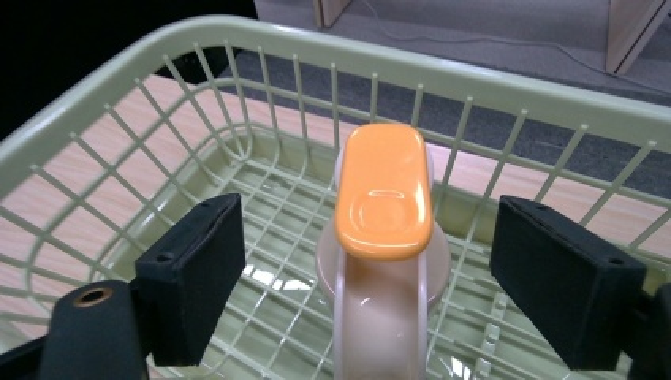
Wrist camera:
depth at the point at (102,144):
39.9 cm
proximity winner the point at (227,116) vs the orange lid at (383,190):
The orange lid at (383,190)
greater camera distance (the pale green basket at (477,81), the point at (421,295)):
The pale green basket at (477,81)
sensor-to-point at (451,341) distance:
22.3 cm
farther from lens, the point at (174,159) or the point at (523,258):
The point at (174,159)
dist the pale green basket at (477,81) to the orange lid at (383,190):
13.0 cm
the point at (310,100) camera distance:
25.4 cm
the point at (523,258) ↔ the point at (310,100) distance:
19.8 cm
